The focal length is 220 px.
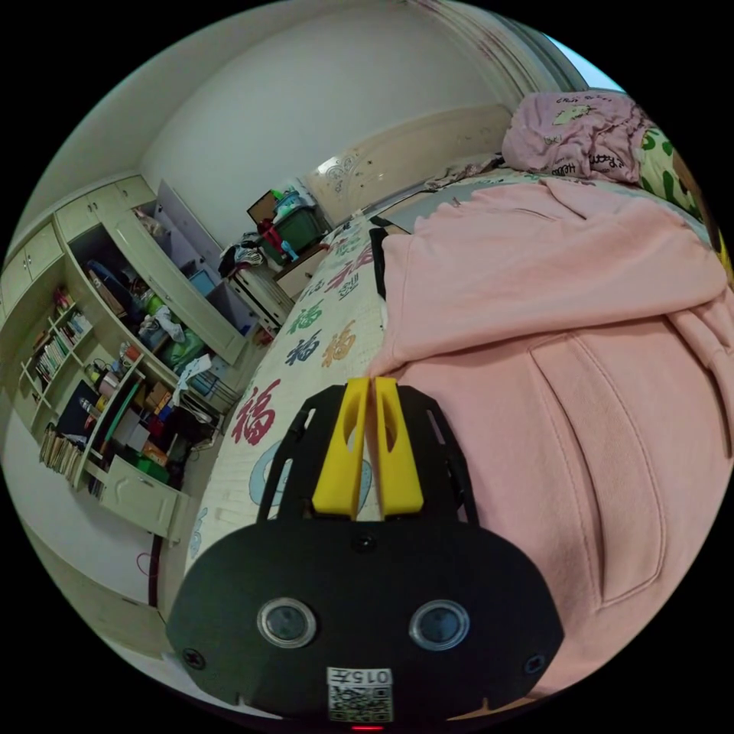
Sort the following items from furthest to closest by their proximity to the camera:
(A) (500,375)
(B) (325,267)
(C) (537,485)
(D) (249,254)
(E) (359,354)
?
(D) (249,254) → (B) (325,267) → (E) (359,354) → (A) (500,375) → (C) (537,485)

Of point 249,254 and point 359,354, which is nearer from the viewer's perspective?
point 359,354

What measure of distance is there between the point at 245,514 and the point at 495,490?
10.94 inches

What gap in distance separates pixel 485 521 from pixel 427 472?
0.071 m

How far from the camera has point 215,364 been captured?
2008 mm

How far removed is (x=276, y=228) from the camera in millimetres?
1598

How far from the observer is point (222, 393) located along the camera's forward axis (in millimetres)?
1899

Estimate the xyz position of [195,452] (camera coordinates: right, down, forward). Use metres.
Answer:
(-1.823, 0.818, 1.729)

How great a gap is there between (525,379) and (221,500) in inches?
15.99

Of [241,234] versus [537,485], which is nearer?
[537,485]

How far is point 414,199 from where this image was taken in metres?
1.194

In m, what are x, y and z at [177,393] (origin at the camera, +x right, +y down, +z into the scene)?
(-1.515, 0.151, 1.287)

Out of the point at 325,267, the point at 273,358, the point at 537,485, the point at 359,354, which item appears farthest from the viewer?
the point at 325,267

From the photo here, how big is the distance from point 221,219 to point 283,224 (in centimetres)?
105.9

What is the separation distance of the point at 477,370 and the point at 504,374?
2.2cm

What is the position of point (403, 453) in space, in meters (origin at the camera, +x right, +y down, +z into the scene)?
(0.013, 0.030, 0.077)

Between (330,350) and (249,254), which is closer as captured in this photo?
(330,350)

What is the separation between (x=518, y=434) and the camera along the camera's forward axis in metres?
0.116

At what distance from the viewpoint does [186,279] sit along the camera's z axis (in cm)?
172.7

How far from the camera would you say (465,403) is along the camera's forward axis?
0.151m

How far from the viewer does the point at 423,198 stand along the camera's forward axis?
1.052 meters

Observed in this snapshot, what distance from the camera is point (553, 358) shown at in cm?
12.5

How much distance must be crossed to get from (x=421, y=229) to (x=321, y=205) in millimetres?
1987
